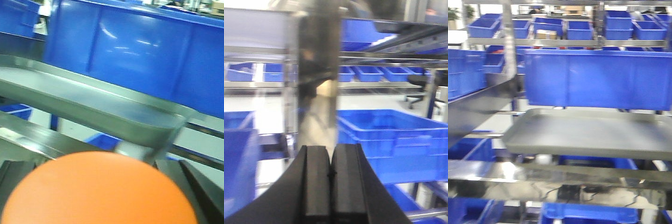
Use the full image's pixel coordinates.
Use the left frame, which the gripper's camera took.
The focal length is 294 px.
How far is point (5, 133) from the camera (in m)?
0.246
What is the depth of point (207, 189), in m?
0.097
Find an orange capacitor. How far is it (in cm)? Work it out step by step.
Pixel: (99, 202)
Endpoints: (6, 203), (189, 203)
Size in pixels = 189 - 6 = 183 px
Physical size ≈ 4.9 cm
Depth = focal length · physical size / size in pixels = 294 · 4.9 / 183 = 7.9 cm
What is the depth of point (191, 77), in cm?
56.8
